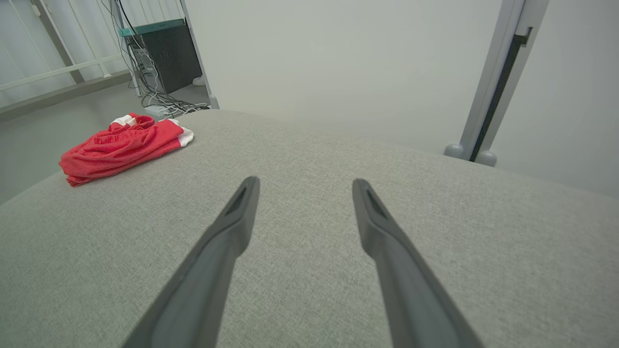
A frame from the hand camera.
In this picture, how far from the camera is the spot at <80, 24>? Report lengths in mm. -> around 2033 mm
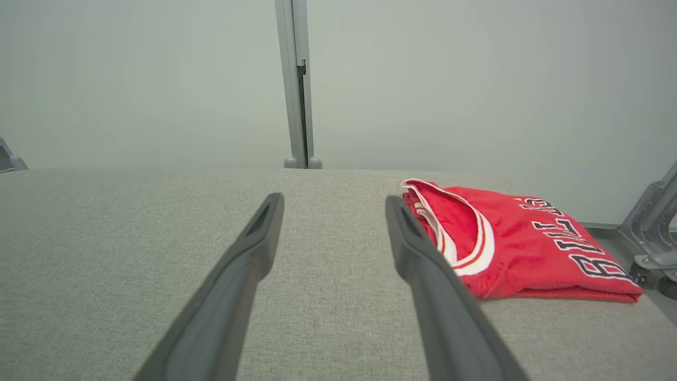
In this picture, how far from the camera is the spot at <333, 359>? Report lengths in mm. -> around 190 mm
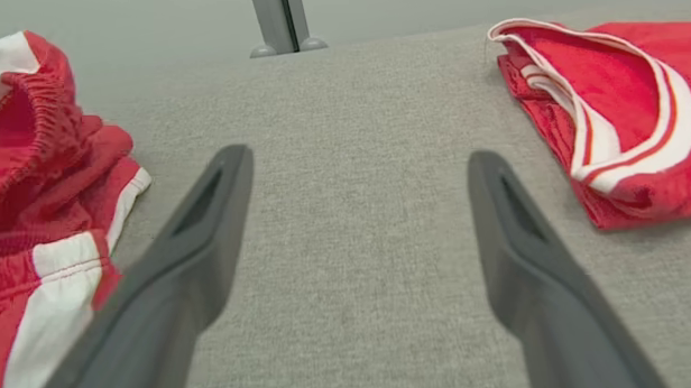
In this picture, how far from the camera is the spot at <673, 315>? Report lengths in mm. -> around 204 mm
